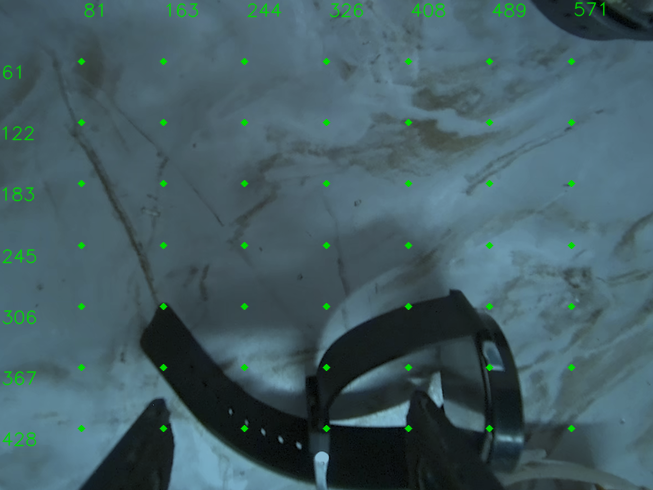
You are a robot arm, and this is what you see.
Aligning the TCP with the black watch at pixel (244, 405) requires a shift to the left.
